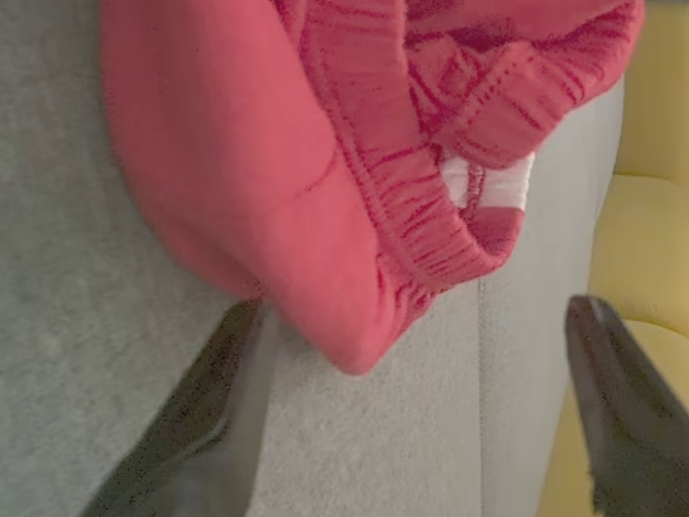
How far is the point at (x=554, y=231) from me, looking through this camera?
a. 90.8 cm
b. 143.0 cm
a.
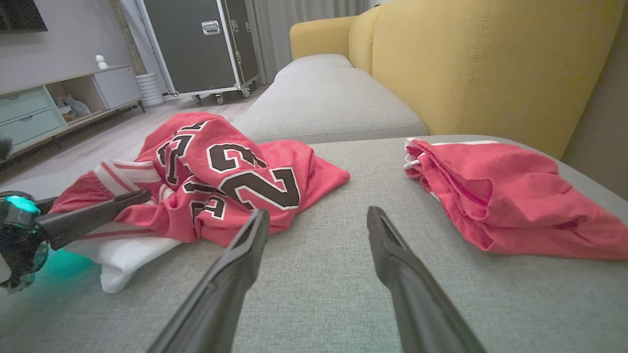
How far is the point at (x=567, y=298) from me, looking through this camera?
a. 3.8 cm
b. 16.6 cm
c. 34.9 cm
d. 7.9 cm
b.
